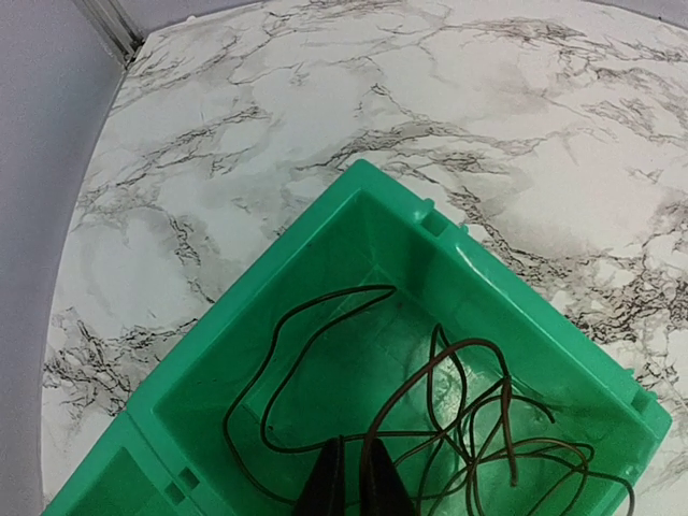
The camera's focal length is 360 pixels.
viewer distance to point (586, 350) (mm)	91
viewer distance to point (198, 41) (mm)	281
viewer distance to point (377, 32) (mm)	248
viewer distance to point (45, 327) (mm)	217
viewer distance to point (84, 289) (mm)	214
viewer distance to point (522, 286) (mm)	101
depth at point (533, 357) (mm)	112
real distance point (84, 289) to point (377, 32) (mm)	297
